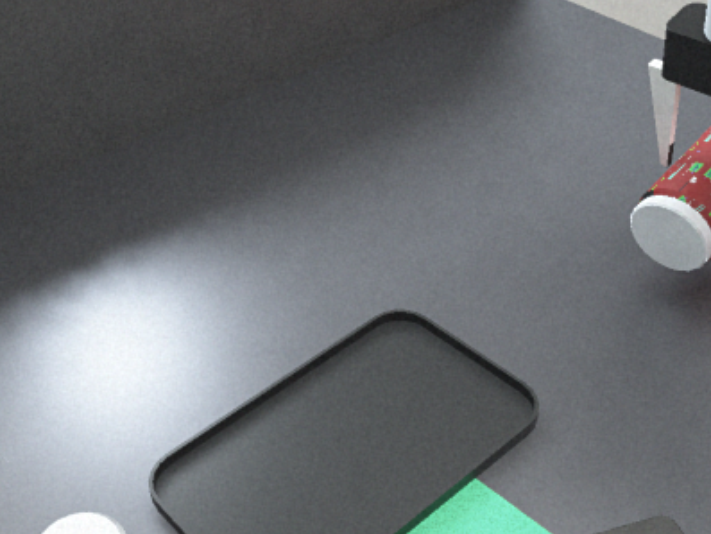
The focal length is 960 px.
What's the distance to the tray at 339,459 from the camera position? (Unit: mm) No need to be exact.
814
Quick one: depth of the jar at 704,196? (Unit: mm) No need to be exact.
906
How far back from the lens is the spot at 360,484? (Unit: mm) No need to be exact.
793
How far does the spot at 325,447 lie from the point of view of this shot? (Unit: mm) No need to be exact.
825
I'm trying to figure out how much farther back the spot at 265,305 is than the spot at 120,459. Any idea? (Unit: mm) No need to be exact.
149
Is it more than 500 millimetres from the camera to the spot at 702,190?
yes
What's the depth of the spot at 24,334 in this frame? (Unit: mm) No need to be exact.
951
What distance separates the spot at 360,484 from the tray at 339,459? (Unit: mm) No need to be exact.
32
